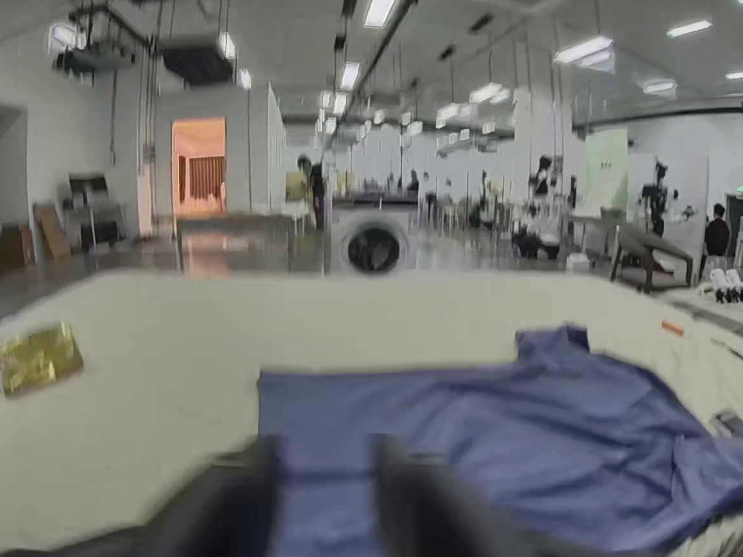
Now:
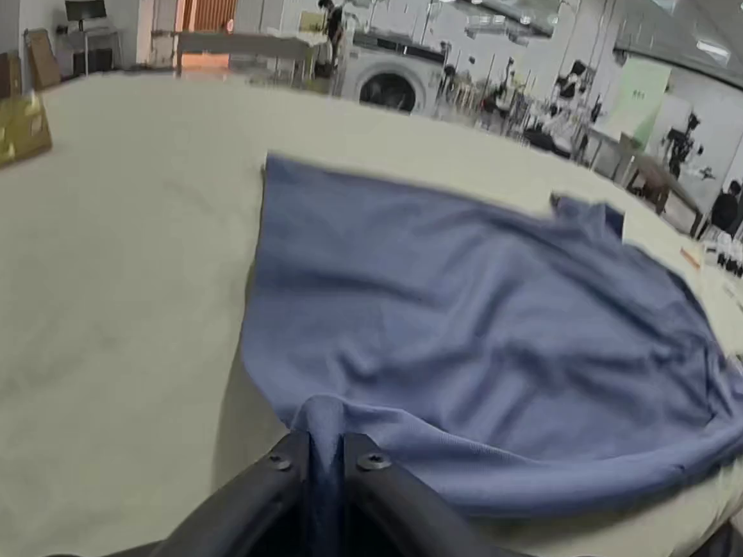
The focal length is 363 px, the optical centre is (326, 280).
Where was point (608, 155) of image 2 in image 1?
[595, 233]
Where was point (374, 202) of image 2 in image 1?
[348, 400]
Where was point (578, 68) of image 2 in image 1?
[545, 163]
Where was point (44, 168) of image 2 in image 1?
[80, 389]
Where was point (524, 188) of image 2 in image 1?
[490, 335]
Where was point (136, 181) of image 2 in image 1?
[160, 405]
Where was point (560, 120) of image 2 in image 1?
[541, 217]
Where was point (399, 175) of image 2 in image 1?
[373, 361]
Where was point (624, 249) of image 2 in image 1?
[589, 363]
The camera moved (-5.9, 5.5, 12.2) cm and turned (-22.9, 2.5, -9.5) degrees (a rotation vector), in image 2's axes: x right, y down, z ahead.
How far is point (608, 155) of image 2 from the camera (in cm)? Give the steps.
Match in image 1: (595, 233)
Lens distortion: too large to triangulate
Depth ~ 471.3 cm
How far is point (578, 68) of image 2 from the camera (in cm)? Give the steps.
Match in image 1: (545, 163)
Lens distortion: too large to triangulate
Depth ~ 373.2 cm
